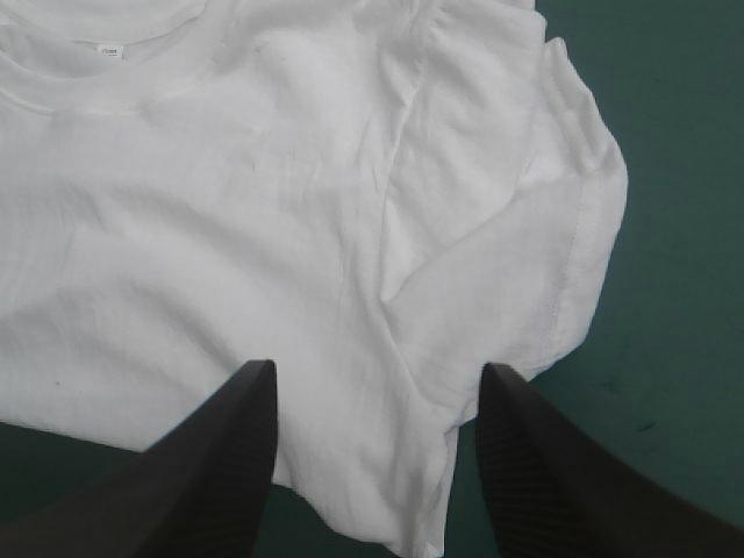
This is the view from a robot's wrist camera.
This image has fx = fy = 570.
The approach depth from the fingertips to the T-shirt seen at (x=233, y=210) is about 17.5 centimetres.
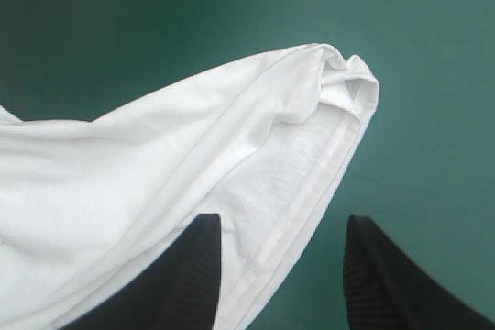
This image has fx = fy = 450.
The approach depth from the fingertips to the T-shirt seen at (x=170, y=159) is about 21.7 centimetres.
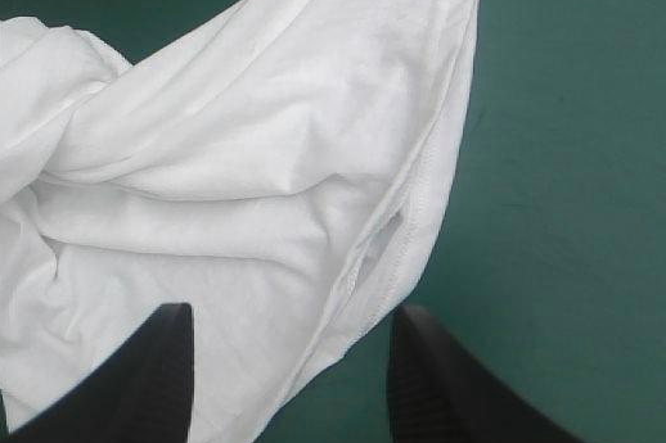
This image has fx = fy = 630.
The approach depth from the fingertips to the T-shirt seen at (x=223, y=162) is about 17.3 centimetres.
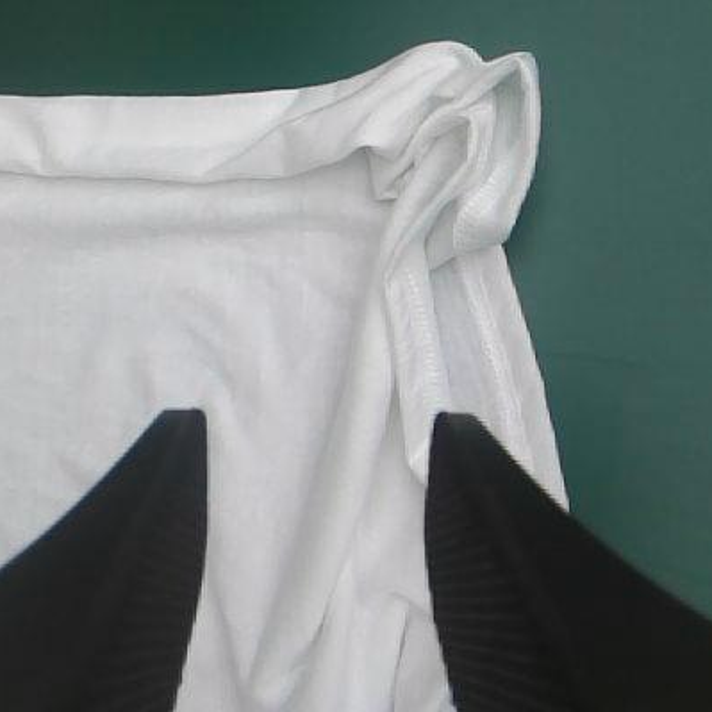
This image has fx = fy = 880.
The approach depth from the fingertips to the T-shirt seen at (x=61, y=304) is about 24.9 centimetres.
